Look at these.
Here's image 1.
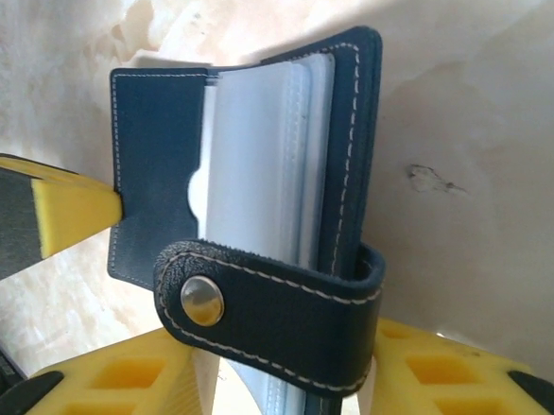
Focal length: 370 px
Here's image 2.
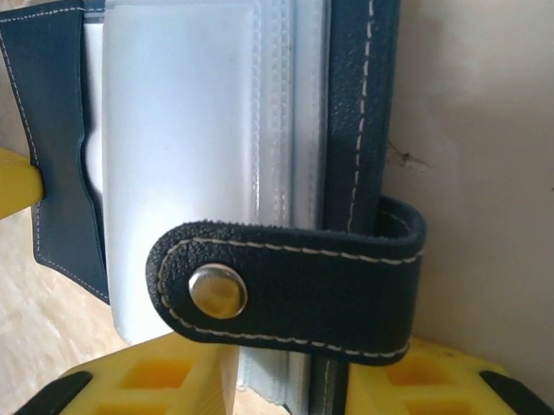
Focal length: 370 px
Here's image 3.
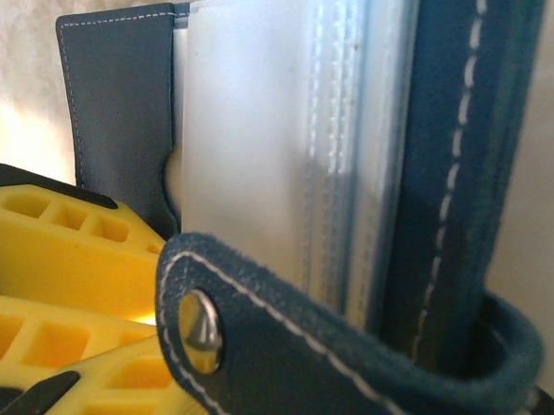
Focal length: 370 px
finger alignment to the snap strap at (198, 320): left: 0.013m, up: 0.035m
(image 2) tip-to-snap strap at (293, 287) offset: right: 0.001m, up: 0.035m, back: 0.024m
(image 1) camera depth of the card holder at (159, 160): 0.167m
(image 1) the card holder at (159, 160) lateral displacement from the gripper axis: left: 0.056m
